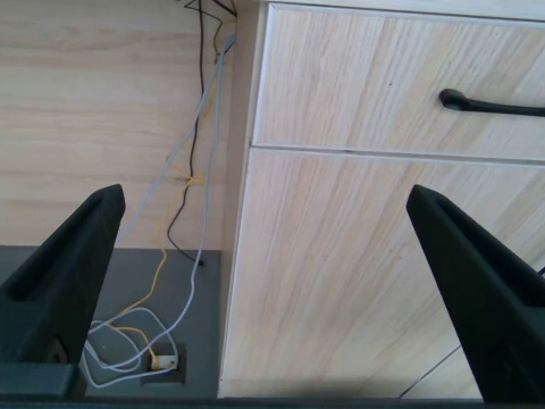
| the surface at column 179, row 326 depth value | 102.7 centimeters |
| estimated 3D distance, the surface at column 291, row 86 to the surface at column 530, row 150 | 25.9 centimeters |
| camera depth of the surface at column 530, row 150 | 40.7 centimeters |
